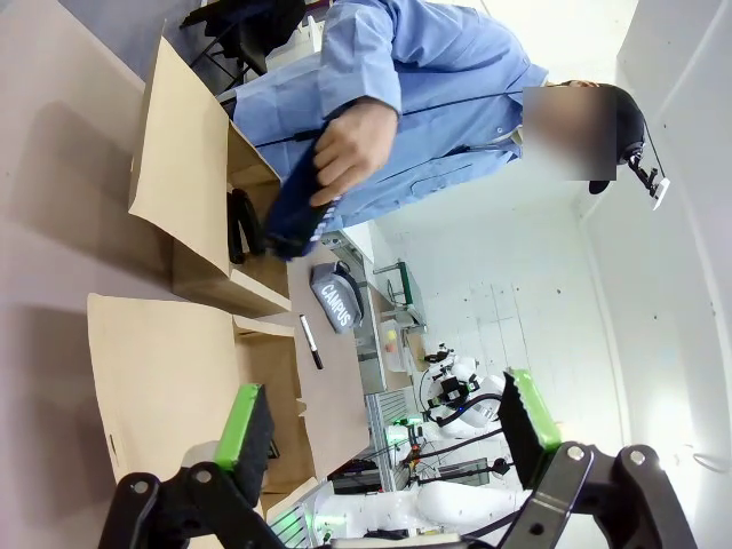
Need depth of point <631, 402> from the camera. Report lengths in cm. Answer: 285.0 cm
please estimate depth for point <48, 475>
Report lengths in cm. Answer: 24.1 cm
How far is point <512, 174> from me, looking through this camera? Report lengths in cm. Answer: 328.3 cm
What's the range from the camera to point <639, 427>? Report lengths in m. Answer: 2.691 m
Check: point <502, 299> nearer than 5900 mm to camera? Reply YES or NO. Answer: YES
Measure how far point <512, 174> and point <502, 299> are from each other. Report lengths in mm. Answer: 1081 mm
